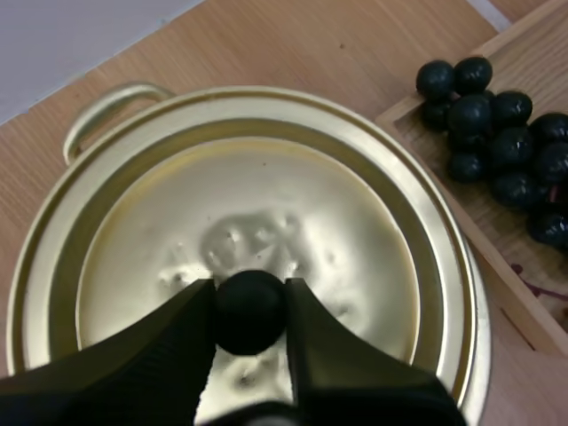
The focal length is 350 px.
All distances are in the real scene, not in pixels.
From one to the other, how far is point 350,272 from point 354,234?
15 mm

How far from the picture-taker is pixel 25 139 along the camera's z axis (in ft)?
0.729

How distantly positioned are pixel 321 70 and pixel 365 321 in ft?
0.553

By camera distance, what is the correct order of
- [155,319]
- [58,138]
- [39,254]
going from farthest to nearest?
[58,138] → [39,254] → [155,319]

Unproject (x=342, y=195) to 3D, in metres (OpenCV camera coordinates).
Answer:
(0.021, -0.007, 0.143)

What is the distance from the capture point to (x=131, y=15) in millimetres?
238

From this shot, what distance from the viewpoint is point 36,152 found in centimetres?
22.0

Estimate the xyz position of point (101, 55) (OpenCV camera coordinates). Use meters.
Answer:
(-0.128, -0.106, 0.232)

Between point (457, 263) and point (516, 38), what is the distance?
0.169 meters

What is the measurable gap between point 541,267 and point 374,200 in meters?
0.129

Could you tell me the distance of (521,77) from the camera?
22.0cm

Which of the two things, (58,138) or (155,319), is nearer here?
(155,319)

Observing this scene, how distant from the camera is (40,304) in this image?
0.130m

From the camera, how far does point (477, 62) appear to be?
0.611ft

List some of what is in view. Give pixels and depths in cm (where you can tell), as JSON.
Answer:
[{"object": "black knob", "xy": [250, 322], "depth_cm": 11.3}, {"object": "lid", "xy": [267, 203]}]

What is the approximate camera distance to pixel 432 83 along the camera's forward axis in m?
0.186

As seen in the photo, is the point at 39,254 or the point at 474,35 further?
the point at 474,35

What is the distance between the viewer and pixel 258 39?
9.30 inches
